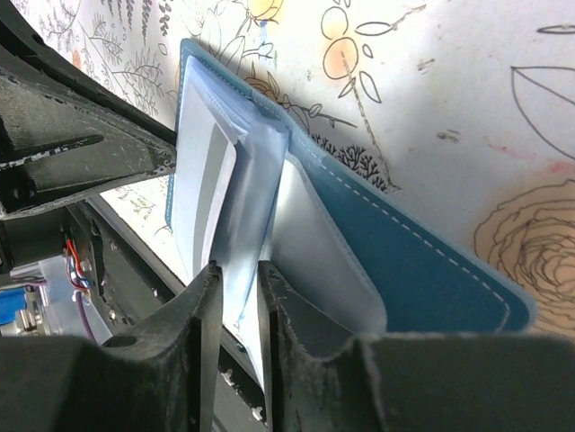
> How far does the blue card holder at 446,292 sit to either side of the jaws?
Right 50 millimeters
